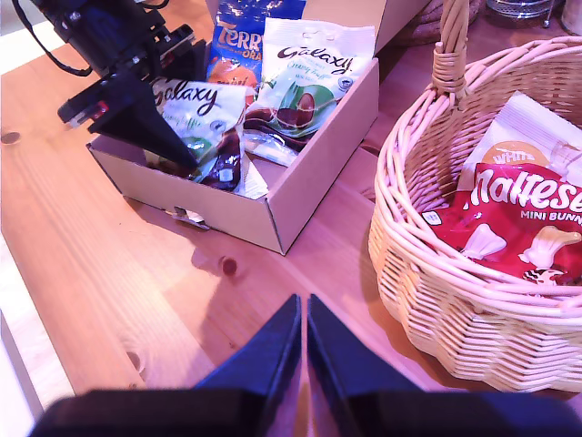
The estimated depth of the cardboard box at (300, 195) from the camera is 13 in.
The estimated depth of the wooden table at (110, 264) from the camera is 14 in.
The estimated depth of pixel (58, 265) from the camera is 15 in.
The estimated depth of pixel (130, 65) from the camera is 12 in.
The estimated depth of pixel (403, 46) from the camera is 20 in.
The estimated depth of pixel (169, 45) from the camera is 14 in.
